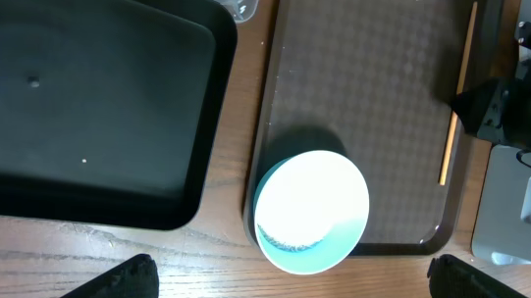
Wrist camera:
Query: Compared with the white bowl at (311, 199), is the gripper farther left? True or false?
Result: true
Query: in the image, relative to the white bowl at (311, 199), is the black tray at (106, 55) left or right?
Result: left
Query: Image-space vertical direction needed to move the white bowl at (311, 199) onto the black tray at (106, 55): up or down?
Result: up
